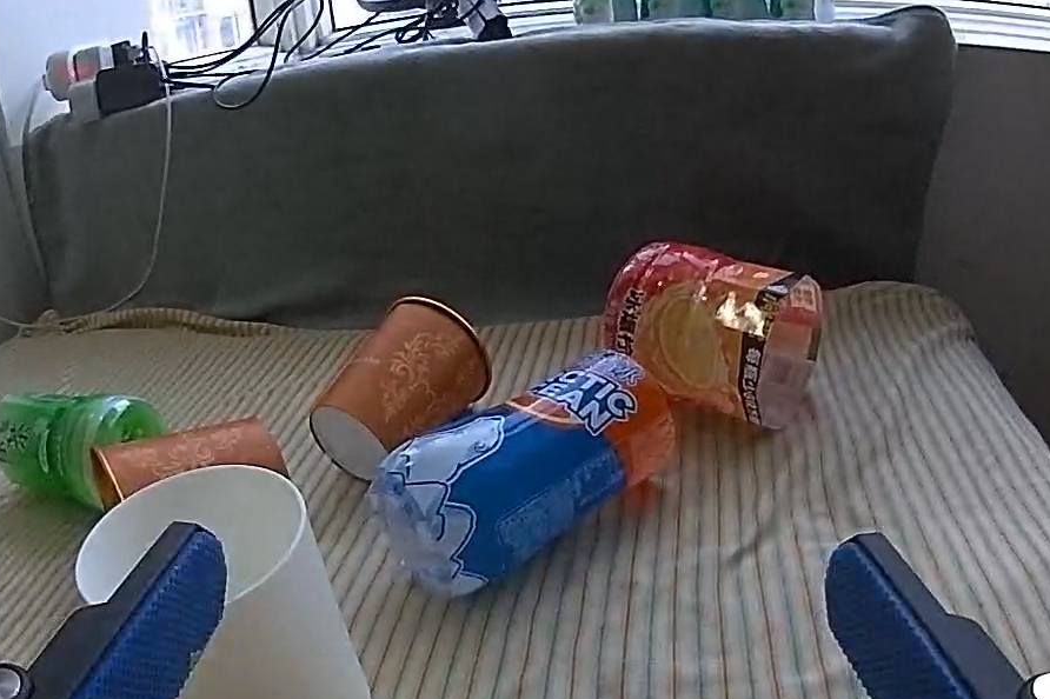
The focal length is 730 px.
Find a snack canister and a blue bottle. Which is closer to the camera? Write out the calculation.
Snack canister: at (712, 321), depth: about 33.7 cm
Blue bottle: at (518, 486), depth: about 27.1 cm
Compare the depths: 27.1 < 33.7
Closer: blue bottle
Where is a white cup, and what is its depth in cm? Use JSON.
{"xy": [265, 633], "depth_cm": 17.2}
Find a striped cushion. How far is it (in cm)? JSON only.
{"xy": [695, 645], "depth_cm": 24.1}
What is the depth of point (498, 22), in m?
0.524
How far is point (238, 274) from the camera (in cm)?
59.8
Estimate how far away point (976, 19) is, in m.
1.047
